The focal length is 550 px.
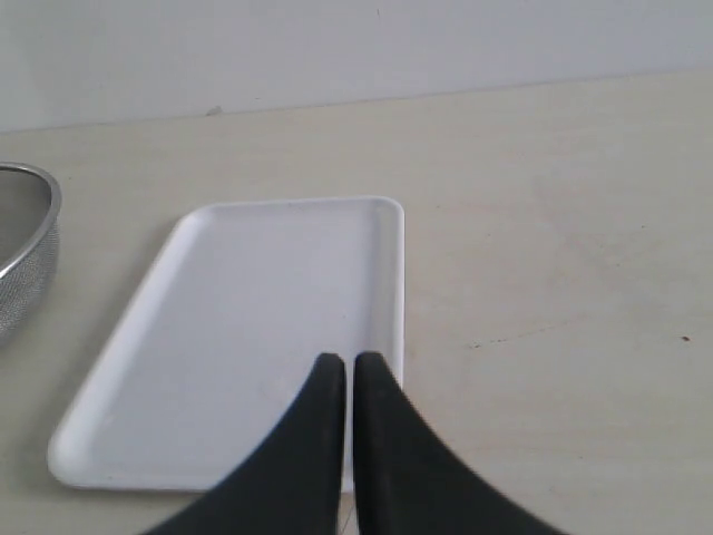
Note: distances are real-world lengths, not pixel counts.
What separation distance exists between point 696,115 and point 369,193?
31.5 centimetres

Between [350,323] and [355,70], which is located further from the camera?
[355,70]

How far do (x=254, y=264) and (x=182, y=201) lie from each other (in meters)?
0.13

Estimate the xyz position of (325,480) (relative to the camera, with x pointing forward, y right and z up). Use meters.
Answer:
(0.071, -0.004, -0.030)

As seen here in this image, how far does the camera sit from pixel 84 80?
628 millimetres

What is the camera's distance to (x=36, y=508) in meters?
0.28

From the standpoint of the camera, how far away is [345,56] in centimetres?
58.5

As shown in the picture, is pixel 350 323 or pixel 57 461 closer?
pixel 57 461

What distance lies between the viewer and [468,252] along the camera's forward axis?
0.40 meters

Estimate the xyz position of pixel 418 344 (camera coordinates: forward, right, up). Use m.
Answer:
(0.337, 0.039, -0.060)

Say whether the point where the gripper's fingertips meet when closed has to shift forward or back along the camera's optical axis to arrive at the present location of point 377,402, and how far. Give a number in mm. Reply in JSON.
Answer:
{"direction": "back", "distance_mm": 27}

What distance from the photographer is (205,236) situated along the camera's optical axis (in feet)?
1.48

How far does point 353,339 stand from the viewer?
346 mm

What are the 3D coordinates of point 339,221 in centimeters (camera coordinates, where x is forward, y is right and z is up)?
(45.1, -1.3, 2.1)

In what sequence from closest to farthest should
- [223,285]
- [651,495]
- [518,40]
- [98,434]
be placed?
[651,495] → [98,434] → [223,285] → [518,40]

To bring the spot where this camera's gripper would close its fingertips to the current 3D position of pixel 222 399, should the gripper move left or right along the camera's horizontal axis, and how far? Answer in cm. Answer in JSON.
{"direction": "left", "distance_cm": 7.6}

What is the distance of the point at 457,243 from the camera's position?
1.353 ft

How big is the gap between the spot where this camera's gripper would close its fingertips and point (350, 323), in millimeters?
239

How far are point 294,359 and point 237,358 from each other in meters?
0.04

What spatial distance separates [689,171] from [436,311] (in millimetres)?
259

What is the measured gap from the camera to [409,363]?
1.065ft

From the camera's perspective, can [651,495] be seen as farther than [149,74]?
No

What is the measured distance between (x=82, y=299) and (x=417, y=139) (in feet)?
1.07

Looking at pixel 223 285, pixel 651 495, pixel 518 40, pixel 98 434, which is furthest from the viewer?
pixel 518 40

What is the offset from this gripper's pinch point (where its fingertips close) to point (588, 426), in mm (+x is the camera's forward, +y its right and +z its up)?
(162, 119, -59)

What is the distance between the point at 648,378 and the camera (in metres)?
0.30

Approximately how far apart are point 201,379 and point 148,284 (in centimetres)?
10.4
